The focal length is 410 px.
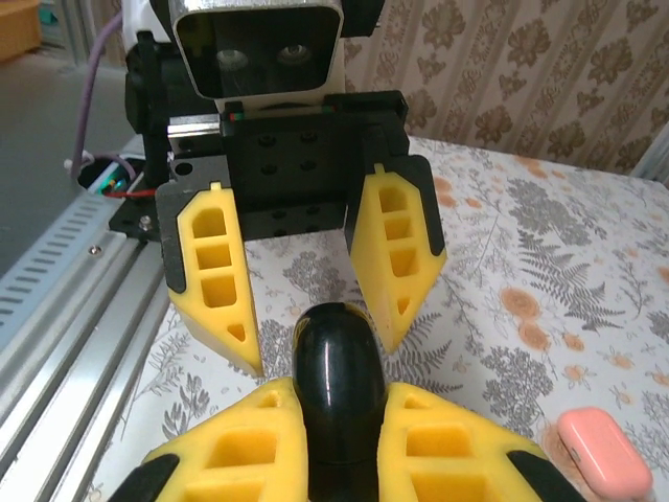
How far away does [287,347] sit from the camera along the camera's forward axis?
12.50 inches

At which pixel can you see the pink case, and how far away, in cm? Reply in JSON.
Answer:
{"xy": [604, 453], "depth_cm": 27.2}

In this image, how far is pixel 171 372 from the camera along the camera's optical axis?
0.285 meters

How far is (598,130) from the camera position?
28.70 inches

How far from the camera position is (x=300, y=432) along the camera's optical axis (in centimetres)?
7.0

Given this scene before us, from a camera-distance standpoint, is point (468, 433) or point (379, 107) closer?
point (468, 433)

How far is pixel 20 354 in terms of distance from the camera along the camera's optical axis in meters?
0.275

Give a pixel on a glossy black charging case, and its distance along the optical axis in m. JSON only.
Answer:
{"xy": [337, 387], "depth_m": 0.080}

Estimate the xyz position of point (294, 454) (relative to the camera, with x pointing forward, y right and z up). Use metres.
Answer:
(0.063, -0.007, -0.032)

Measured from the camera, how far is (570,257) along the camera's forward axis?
0.481 m

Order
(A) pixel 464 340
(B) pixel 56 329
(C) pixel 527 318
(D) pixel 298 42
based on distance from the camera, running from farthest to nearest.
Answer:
(C) pixel 527 318 → (A) pixel 464 340 → (B) pixel 56 329 → (D) pixel 298 42

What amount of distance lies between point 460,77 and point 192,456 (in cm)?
73.1

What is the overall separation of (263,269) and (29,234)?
208mm

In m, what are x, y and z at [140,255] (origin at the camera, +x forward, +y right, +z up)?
(0.365, -0.177, -0.004)

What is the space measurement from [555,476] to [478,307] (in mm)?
348

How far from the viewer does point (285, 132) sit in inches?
6.05

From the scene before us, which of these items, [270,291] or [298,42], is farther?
[270,291]

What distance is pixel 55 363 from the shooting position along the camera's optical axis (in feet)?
0.900

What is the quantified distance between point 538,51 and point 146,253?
2.149ft
